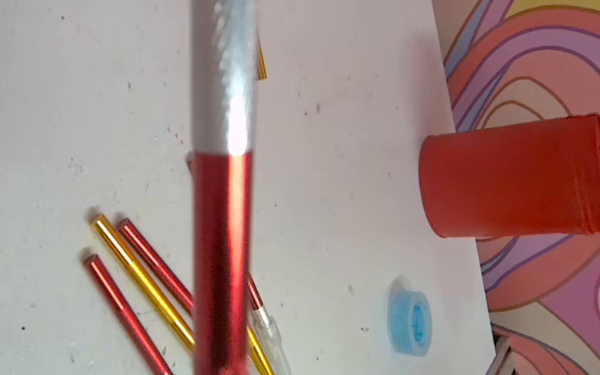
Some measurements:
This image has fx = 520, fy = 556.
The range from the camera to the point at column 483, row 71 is 70.4 cm.
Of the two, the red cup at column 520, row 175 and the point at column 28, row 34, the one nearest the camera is the point at column 28, row 34.
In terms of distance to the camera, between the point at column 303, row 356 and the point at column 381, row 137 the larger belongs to the point at column 381, row 137.
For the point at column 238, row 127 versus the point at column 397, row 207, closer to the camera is the point at column 238, row 127.
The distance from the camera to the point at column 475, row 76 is 71.0 cm.
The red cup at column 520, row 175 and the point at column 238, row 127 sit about 50.1 cm from each other.
